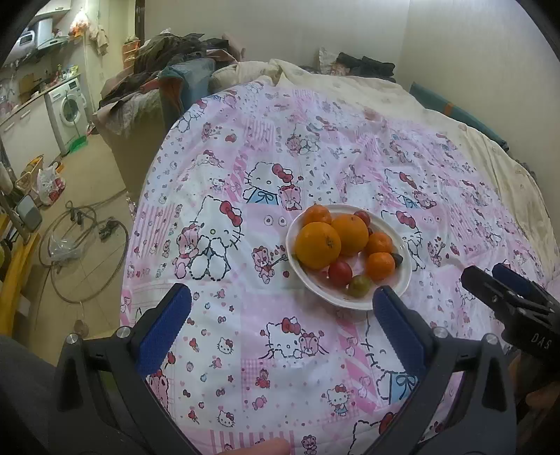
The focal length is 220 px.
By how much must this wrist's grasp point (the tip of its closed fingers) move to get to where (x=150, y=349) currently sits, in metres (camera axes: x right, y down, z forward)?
(-0.050, 0.013, -0.070)

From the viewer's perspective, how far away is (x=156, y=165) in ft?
1.17

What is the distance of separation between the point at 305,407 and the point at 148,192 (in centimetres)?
40.5

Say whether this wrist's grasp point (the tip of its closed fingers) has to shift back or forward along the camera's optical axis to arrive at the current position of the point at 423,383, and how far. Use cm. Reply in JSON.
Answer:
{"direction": "back", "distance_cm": 9.1}

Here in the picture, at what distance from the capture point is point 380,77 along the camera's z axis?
3.918 ft

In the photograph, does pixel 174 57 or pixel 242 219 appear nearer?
pixel 242 219

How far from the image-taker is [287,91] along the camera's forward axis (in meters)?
0.70

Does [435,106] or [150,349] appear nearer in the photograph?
[150,349]

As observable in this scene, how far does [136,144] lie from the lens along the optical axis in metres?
0.63

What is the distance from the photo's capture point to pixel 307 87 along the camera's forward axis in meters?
0.78

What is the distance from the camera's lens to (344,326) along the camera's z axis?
0.24 meters

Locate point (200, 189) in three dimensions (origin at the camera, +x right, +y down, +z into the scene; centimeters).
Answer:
(-13.5, -5.9, 34.0)

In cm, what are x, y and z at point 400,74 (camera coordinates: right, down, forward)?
(100.5, -126.6, 127.5)

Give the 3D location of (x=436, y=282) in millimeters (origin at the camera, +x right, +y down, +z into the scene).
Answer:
(264, 98, 288)

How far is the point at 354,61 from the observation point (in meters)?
1.20

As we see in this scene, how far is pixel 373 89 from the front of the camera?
3.521 ft

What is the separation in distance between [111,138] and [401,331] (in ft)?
3.13

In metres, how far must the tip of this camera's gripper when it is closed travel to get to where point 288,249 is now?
0.16

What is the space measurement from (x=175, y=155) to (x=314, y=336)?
16.20 inches

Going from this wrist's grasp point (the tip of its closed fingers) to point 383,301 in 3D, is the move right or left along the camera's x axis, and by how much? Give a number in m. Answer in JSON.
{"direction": "right", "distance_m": 0.051}

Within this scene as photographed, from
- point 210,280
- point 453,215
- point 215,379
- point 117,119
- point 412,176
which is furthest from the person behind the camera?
point 117,119

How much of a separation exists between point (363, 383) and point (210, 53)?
3.629 feet

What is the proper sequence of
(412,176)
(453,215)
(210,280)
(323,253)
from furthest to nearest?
1. (412,176)
2. (453,215)
3. (323,253)
4. (210,280)

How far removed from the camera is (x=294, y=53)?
1232 millimetres

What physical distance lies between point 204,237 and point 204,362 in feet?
0.53

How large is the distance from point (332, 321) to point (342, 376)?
7.4 cm

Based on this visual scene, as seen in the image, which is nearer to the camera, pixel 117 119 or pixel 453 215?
pixel 453 215
